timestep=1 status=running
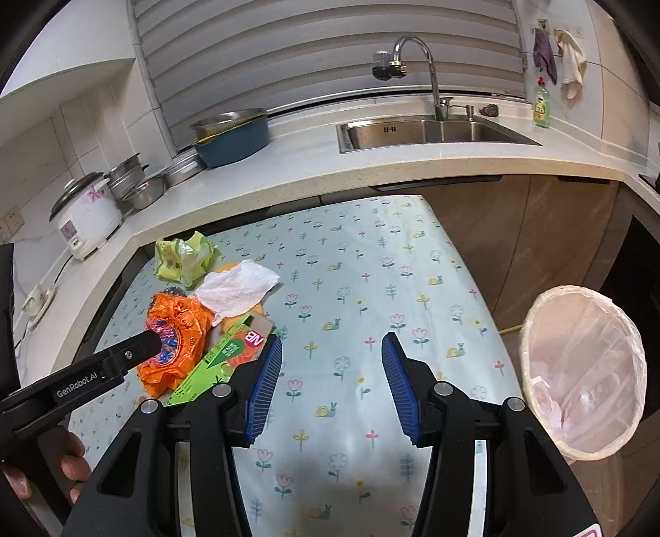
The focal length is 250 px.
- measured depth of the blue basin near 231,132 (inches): 25.3
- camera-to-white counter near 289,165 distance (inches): 21.3
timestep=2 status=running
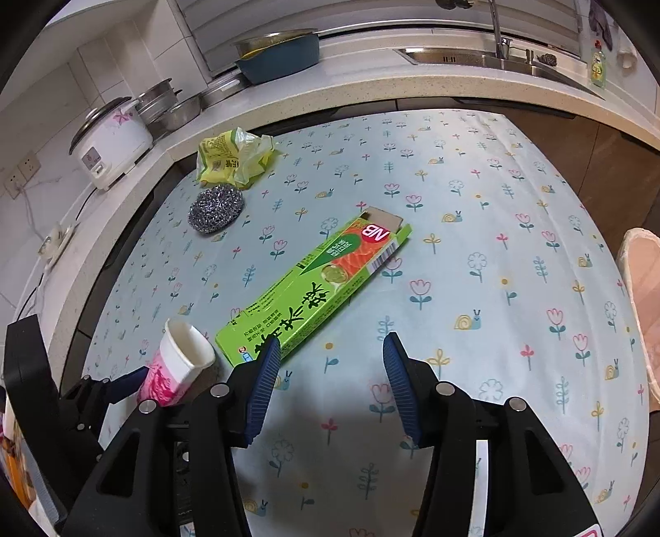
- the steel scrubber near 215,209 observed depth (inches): 10.7
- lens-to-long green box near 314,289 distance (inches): 6.9
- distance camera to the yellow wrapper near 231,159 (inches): 12.8
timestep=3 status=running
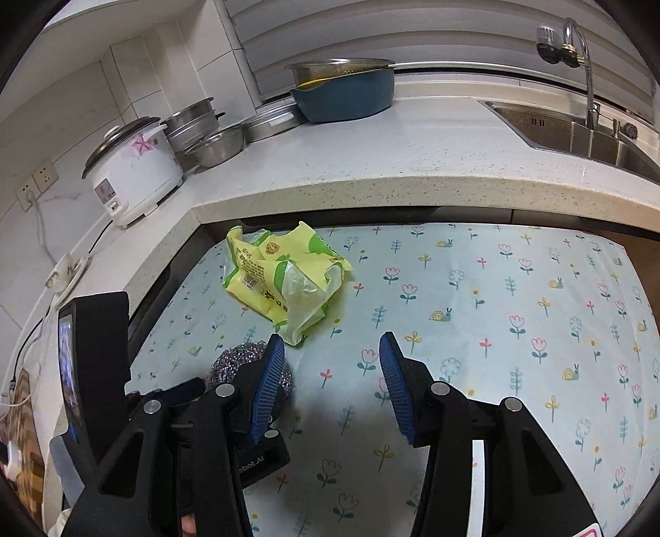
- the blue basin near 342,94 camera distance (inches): 17.9
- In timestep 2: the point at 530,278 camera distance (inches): 6.0
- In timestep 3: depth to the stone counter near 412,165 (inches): 10.9
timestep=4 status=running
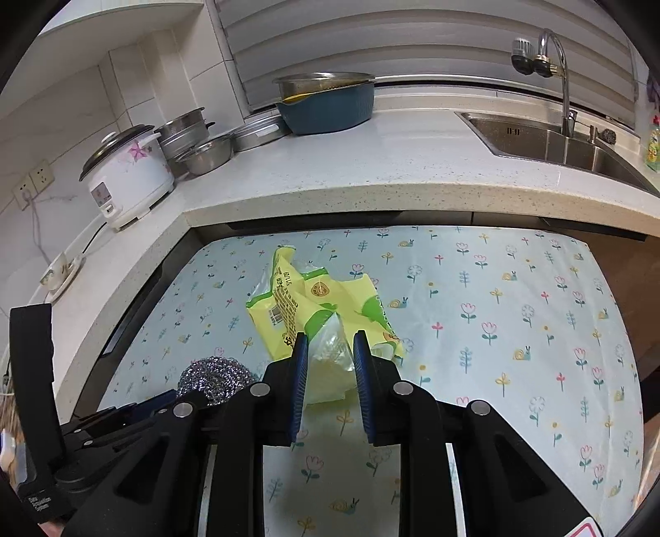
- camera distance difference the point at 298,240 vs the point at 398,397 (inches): 12.1
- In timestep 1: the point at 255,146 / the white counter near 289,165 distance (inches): 11.9
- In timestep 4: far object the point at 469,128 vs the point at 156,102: point at 156,102
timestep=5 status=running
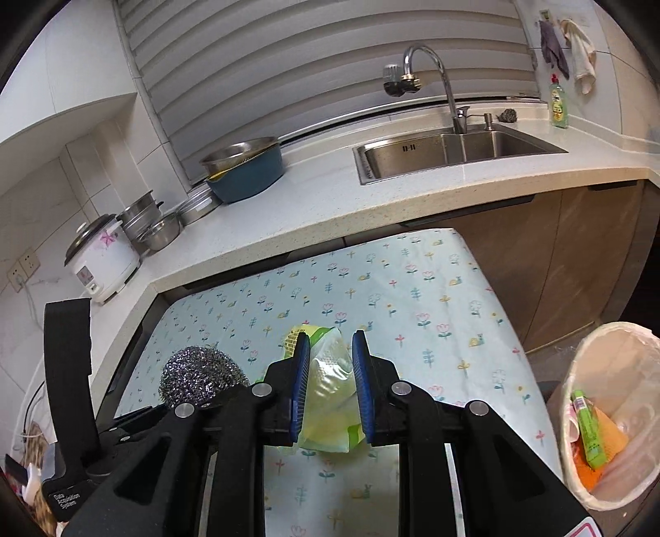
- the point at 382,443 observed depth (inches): 2.4
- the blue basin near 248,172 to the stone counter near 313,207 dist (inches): 13.1
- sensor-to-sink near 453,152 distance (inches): 29.3
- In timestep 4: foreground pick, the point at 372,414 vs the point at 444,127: point at 372,414
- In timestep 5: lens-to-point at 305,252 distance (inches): 19.2
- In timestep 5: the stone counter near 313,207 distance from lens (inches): 19.4
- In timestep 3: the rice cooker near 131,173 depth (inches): 16.0
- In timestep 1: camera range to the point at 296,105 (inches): 32.9
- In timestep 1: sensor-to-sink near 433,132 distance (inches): 30.6
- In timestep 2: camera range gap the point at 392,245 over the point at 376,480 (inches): 2.8
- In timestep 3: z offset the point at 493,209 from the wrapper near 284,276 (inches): 3.0
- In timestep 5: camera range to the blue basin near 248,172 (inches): 26.9
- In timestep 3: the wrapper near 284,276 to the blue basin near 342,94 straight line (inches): 19.1
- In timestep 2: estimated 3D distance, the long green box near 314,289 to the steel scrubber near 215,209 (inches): 7.1
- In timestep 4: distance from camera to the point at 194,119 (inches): 24.6
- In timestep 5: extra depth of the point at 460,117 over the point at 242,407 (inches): 23.3
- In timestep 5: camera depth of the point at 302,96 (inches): 30.4
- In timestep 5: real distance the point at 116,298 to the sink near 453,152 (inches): 47.4
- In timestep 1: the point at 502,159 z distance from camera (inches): 15.8
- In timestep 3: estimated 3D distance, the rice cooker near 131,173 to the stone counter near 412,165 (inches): 22.4
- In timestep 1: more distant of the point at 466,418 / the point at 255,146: point at 255,146
